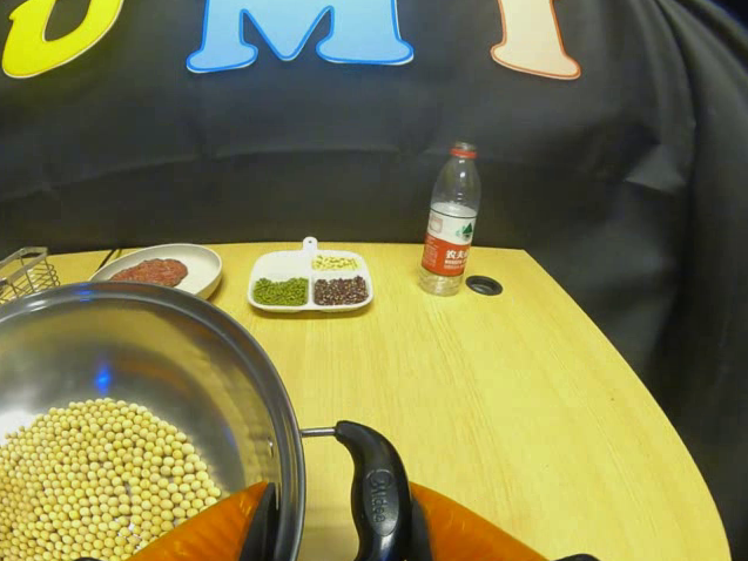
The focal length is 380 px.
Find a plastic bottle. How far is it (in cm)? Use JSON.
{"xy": [457, 189], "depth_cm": 41.2}
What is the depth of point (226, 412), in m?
0.192
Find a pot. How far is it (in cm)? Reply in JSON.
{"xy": [128, 342], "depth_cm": 22.0}
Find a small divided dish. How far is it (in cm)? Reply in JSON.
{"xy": [284, 265], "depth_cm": 53.2}
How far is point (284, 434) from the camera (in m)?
0.138
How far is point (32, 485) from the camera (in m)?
0.162
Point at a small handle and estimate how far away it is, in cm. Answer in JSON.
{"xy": [378, 485], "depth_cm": 12.1}
